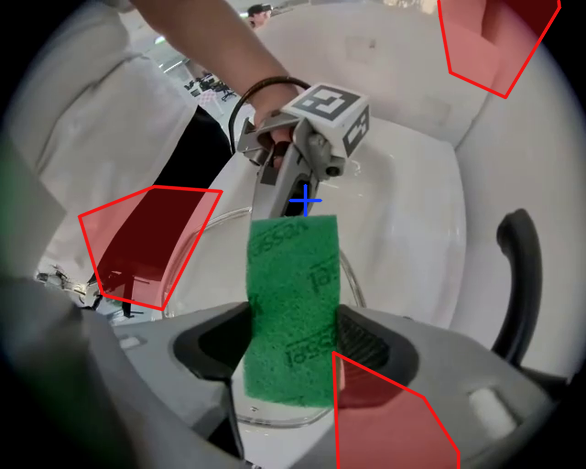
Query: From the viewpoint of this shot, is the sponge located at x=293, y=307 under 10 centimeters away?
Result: Yes
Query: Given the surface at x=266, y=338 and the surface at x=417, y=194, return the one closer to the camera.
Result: The surface at x=266, y=338
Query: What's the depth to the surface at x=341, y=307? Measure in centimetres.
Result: Approximately 8 centimeters
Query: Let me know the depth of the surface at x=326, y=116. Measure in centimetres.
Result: Approximately 9 centimeters
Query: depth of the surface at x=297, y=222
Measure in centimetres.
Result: Approximately 9 centimeters
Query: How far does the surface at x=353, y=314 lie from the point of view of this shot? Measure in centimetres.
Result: Approximately 7 centimeters
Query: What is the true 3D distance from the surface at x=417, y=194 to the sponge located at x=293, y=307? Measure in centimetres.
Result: Approximately 21 centimeters
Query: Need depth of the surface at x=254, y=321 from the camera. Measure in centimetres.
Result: Approximately 8 centimeters
